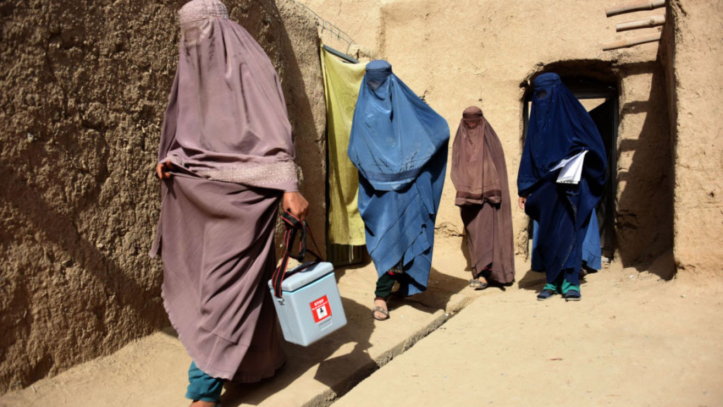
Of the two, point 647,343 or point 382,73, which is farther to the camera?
point 382,73

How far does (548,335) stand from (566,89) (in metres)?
2.13

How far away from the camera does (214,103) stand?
2547mm

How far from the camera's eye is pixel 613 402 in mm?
2559

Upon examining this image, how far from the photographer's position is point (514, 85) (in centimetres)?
686

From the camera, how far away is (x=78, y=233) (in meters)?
2.74

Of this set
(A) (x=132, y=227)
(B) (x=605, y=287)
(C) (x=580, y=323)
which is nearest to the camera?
(A) (x=132, y=227)

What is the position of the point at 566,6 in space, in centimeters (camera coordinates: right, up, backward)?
(232, 222, -660)

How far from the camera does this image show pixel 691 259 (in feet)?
13.3

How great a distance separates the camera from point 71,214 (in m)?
2.71

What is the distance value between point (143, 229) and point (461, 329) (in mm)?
2162

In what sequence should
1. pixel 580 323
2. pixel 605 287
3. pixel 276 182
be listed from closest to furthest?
1. pixel 276 182
2. pixel 580 323
3. pixel 605 287

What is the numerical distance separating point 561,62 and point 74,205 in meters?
5.61

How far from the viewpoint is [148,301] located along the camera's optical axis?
124 inches

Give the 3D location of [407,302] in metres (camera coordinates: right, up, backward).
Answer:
(0.36, -0.77, -4.55)

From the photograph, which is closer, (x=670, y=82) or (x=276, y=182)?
(x=276, y=182)

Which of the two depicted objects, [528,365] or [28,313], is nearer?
[28,313]

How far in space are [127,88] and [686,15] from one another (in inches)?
152

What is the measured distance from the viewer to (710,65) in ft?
13.5

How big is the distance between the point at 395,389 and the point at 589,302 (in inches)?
82.2

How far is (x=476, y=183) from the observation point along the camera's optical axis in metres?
5.47

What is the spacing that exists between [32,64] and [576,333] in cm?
324

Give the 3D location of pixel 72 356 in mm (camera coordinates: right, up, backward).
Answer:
(-1337, -709, -2697)
